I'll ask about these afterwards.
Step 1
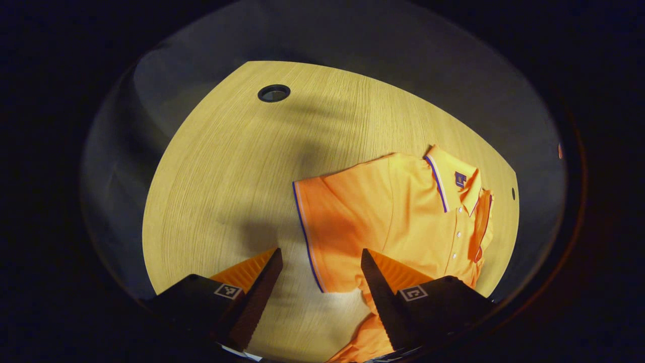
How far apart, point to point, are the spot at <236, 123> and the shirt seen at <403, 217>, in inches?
11.5 inches

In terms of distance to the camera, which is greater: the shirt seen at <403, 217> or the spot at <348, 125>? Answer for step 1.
The spot at <348, 125> is the more distant one.

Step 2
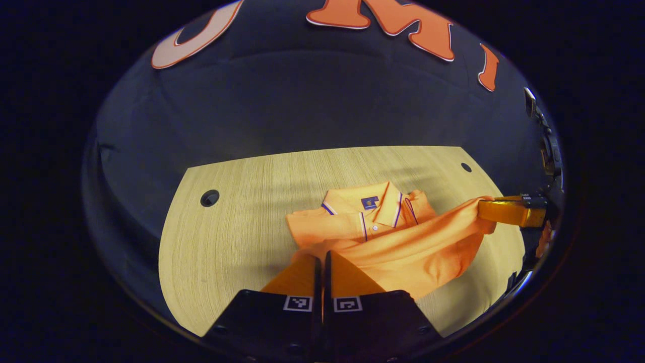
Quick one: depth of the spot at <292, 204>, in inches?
Its depth is about 13.6 inches.

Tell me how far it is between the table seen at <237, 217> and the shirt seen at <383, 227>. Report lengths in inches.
Estimated: 12.2 inches.

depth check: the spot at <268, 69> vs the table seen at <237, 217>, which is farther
the table seen at <237, 217>

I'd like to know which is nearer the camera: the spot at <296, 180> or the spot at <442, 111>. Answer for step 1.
That would be the spot at <296, 180>.

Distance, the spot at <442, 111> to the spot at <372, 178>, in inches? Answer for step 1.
Around 13.4 inches, point to point.

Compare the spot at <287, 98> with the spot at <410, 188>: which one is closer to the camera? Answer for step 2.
Going with the spot at <287, 98>.

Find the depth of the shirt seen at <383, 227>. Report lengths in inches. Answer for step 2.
I'd say 11.4 inches.

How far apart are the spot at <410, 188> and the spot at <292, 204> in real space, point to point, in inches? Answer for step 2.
My estimate is 11.8 inches.

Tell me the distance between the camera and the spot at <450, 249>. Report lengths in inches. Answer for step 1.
The spot at <450, 249> sits about 7.3 inches away.

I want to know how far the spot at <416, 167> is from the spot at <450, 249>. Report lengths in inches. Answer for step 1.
The distance is about 6.8 inches.

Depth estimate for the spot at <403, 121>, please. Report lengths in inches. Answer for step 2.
Looks like 15.7 inches.

